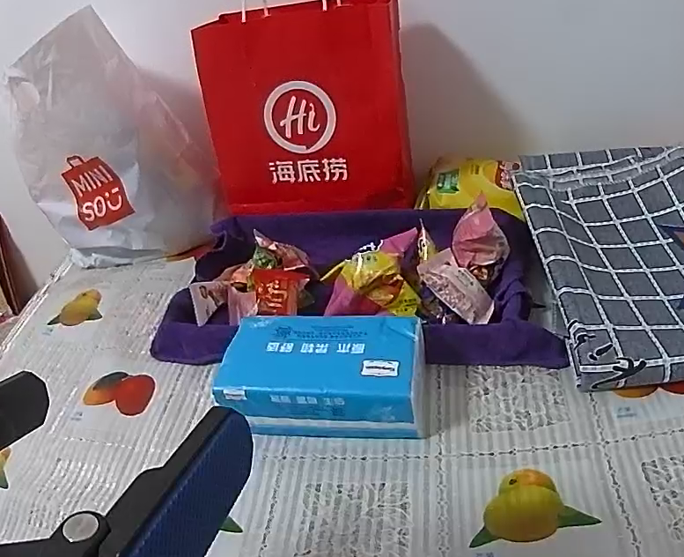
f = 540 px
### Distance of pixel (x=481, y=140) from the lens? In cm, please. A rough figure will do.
68 cm

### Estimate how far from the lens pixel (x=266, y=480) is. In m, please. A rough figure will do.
0.39 m

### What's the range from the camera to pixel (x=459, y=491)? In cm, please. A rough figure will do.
35 cm

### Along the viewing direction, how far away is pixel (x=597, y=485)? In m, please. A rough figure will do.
0.33 m

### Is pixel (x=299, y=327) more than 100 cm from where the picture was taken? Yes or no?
no

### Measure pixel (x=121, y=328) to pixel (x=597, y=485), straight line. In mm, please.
494 mm

